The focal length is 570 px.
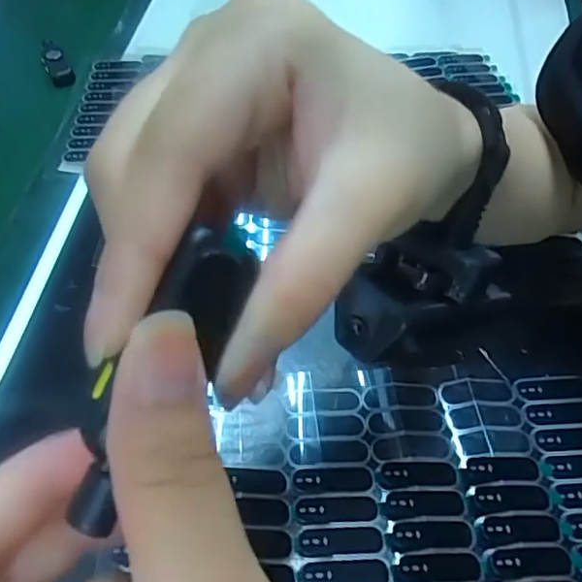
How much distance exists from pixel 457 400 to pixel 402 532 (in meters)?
0.07

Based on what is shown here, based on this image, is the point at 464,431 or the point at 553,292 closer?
the point at 464,431

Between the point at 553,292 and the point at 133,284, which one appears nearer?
the point at 133,284

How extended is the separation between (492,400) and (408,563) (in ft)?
0.31

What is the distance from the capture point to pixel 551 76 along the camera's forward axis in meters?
0.26

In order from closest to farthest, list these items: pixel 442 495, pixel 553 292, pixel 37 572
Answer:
pixel 37 572 < pixel 442 495 < pixel 553 292

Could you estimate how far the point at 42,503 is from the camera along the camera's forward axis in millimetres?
111

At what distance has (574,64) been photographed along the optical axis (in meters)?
0.25

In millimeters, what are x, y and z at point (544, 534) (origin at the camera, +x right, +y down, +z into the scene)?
(113, 109, 266)

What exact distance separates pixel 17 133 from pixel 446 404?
1.43 m

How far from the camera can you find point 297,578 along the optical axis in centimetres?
24.7

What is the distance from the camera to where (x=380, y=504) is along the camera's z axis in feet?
0.89

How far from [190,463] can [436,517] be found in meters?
0.21

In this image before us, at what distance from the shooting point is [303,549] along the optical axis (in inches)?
9.98

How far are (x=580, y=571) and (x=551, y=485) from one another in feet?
0.12

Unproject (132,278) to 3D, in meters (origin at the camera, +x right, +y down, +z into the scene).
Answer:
(-0.027, -0.002, 0.096)

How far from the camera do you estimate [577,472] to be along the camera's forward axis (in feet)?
0.93

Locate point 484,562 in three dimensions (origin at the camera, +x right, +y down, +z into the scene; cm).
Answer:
(8.4, 11.8, 25.8)

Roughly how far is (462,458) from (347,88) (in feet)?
0.71

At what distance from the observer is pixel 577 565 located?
0.858 ft

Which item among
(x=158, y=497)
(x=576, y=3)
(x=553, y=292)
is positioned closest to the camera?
(x=158, y=497)

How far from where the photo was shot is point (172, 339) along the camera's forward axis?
0.09 metres

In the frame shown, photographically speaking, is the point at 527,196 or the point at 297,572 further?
the point at 527,196
